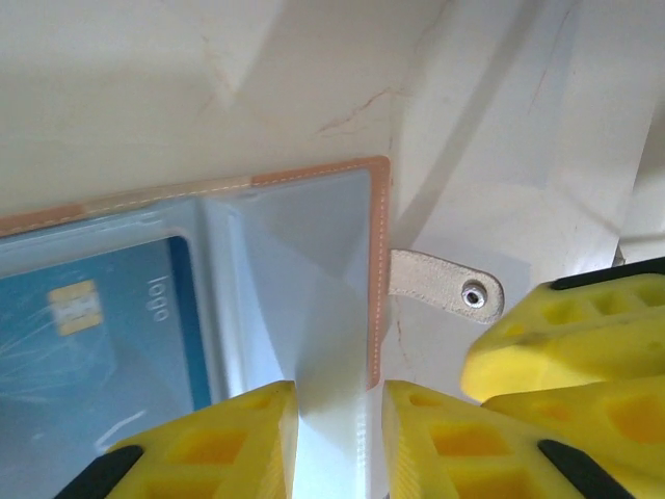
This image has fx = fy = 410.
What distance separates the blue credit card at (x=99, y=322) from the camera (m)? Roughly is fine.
0.09
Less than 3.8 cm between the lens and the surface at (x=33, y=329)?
No.
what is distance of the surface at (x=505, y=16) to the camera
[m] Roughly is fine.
0.19
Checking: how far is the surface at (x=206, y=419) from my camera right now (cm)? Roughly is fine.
7
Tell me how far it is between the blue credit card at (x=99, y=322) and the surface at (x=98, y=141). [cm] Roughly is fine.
4
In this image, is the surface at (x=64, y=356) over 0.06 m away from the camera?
Yes.
